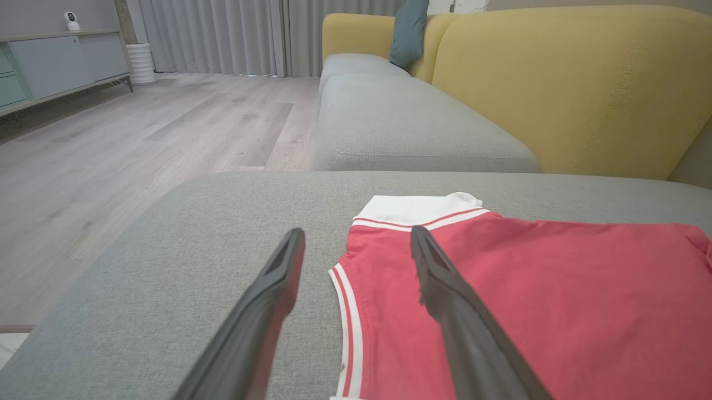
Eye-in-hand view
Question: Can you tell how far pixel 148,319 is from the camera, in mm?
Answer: approximately 219 millimetres

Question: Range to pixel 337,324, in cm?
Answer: approximately 21.9 centimetres

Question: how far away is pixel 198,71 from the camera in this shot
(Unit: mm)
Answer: approximately 3279 millimetres

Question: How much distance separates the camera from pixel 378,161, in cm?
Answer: approximately 61.9 centimetres

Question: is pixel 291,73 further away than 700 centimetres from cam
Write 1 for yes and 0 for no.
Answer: 0

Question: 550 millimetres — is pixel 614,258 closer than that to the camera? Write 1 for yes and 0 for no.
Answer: 1

